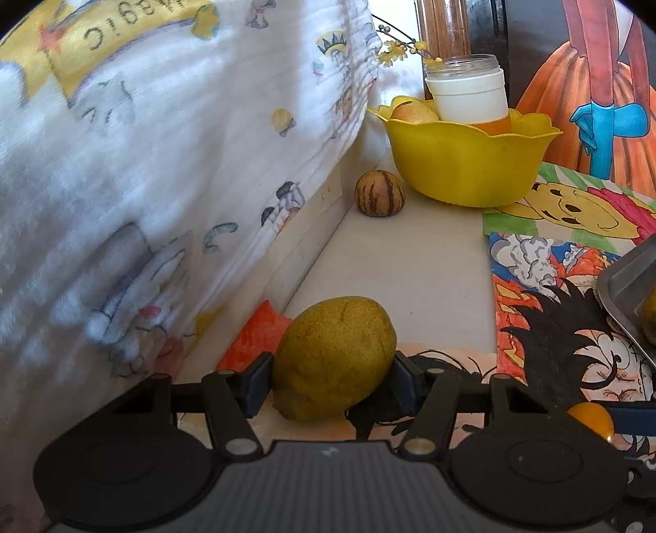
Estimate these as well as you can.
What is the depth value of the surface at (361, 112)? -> It's roughly 24.8 cm from the lens.
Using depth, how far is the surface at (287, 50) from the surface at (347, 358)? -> Looks like 17.2 cm.
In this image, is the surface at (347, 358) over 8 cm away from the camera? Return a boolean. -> true
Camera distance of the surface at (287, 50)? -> Roughly 13.9 cm.
